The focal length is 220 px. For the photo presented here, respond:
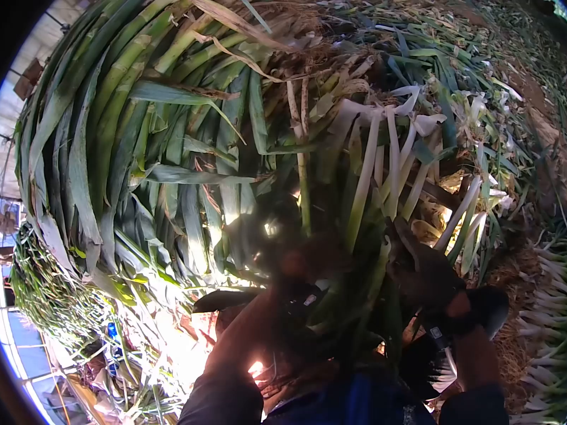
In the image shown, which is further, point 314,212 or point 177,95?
point 314,212

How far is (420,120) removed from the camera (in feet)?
1.390

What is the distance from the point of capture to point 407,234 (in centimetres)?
31.1

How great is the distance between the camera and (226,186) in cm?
43.3

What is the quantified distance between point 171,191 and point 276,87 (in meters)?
0.382

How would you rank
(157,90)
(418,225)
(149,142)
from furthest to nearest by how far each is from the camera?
(418,225)
(149,142)
(157,90)

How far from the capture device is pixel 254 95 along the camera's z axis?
425mm

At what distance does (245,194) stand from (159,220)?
0.638 ft

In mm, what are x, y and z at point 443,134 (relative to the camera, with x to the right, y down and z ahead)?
(431, -221, 445)

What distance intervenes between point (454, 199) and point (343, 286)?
0.387 m

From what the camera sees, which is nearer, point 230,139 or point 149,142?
point 149,142

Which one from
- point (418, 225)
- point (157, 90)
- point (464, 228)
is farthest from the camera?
point (418, 225)

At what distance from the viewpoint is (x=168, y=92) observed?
0.907 feet

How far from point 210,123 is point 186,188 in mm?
143

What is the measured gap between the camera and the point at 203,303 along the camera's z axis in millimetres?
376

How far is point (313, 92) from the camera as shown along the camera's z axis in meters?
0.525

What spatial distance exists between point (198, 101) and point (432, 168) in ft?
1.989

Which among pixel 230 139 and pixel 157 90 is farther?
pixel 230 139

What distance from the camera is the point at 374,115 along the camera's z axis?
0.477m

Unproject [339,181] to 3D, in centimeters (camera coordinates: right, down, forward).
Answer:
(14.2, -8.0, 53.2)

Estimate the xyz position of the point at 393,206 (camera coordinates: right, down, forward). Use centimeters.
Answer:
(23.4, -1.4, 42.3)

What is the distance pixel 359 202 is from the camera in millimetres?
417

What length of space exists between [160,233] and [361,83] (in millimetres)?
621
